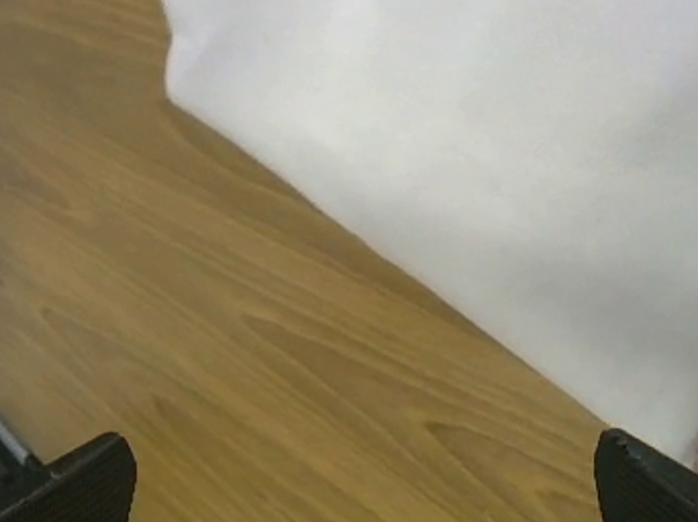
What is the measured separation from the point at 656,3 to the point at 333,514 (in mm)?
213

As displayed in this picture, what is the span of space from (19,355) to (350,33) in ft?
1.23

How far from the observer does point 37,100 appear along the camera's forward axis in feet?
1.40

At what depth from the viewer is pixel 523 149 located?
0.575 ft

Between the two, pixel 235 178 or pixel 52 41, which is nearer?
pixel 235 178

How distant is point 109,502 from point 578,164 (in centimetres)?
11.3

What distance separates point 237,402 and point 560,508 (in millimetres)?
155

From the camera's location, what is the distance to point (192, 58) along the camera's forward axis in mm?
277

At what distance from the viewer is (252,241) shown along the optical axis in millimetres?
310

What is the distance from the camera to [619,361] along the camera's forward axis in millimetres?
176

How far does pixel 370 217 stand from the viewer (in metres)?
0.21

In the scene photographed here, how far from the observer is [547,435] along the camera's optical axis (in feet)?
0.73

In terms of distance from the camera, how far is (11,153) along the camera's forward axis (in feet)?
1.51

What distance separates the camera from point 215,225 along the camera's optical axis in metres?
0.33

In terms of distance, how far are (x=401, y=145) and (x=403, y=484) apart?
12.5 cm

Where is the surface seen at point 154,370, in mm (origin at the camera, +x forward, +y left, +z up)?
(379, 92, -52)

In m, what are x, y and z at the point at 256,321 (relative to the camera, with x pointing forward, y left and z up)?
(0.315, 0.036, -0.024)

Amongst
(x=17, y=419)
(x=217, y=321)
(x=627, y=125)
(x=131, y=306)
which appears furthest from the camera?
(x=17, y=419)

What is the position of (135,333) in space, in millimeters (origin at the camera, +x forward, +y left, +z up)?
(388, 102, -35)

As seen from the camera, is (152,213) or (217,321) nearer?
(217,321)

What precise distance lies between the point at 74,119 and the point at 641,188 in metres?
0.31

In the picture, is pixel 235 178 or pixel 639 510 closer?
pixel 639 510

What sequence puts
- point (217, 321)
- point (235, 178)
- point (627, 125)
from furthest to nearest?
1. point (217, 321)
2. point (235, 178)
3. point (627, 125)
